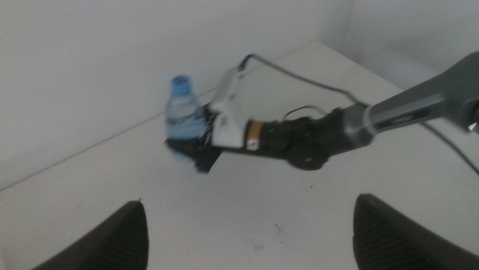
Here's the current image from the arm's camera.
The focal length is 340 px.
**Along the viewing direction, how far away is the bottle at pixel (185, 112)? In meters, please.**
0.547 meters or so.

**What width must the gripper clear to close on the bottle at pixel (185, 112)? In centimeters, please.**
It's about 5.7 centimeters across.

